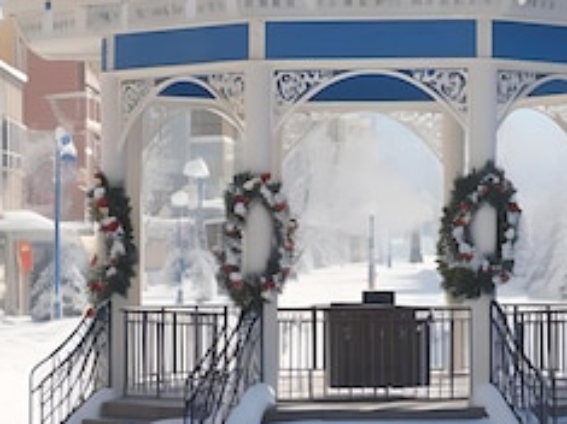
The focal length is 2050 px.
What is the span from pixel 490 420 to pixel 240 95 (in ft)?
13.8

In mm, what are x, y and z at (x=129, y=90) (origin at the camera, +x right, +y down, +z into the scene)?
(-1667, -1319, 22251)

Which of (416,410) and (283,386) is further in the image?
(283,386)

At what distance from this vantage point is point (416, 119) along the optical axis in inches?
1007

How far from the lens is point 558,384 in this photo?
22592 millimetres

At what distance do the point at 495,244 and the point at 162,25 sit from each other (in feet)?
13.8

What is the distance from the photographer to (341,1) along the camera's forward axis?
2057cm

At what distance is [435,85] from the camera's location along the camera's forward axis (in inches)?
815

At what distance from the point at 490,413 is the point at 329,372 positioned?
2.62 m

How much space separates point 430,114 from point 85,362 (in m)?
5.93

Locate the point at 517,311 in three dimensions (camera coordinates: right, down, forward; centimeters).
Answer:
(241, 103, 2103)

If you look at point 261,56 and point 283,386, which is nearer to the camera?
point 261,56

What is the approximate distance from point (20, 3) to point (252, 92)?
3424 millimetres

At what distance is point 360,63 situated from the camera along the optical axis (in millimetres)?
20636

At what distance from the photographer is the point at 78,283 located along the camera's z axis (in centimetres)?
7354

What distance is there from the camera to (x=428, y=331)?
856 inches

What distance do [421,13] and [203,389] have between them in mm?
4347

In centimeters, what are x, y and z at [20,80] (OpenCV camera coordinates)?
(-1019, -511, 8007)

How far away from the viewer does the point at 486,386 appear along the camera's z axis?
67.2 ft

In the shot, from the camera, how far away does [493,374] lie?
20.6 m
